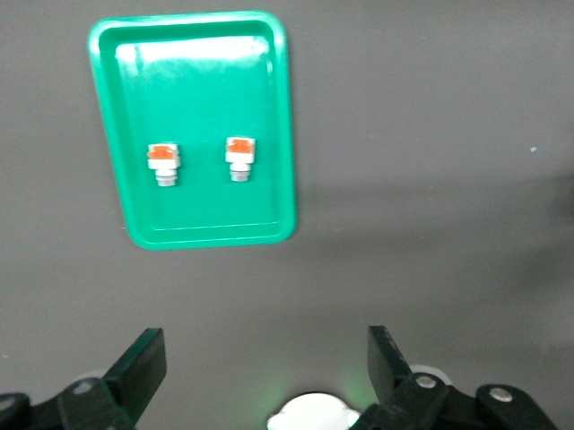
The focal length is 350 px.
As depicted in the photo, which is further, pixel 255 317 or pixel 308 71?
pixel 255 317

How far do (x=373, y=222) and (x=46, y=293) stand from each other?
1.921ft

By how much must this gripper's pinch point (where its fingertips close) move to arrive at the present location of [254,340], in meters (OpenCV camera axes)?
(-0.056, 0.168, 0.489)

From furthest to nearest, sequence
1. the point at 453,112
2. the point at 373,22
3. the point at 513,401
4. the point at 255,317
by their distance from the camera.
the point at 255,317, the point at 453,112, the point at 373,22, the point at 513,401

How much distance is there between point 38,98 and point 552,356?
1.012m

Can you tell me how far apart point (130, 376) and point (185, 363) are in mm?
610

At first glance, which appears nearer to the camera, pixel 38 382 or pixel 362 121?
pixel 362 121

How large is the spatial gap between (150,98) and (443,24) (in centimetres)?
43.5

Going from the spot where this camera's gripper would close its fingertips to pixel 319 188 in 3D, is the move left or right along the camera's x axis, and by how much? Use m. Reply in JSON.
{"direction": "right", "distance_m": 0.059}

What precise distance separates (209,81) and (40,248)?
1.313ft

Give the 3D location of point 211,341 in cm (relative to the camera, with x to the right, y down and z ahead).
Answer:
(-14.8, 23.1, 65.2)

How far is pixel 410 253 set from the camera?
602 mm

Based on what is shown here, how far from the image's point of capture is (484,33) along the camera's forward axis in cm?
49.3

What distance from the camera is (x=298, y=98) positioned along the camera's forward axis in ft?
1.692

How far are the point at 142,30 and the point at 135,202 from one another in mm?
246

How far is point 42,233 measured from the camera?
573 millimetres

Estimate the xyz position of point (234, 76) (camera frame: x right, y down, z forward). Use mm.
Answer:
(-80, -207, 503)

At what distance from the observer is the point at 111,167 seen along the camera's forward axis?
54.1cm

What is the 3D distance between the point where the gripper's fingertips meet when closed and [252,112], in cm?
42.2

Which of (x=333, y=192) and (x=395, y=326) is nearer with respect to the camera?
(x=333, y=192)

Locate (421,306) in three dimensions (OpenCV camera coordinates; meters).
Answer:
(0.244, 0.162, 0.638)

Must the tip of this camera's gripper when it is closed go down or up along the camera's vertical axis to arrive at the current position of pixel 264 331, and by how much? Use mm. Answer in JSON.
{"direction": "down", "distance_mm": 149}

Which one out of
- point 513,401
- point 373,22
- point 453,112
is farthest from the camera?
point 453,112

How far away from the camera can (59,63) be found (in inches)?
19.34

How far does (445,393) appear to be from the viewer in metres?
0.100

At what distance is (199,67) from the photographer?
0.498 meters

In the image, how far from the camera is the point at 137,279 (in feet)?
1.987
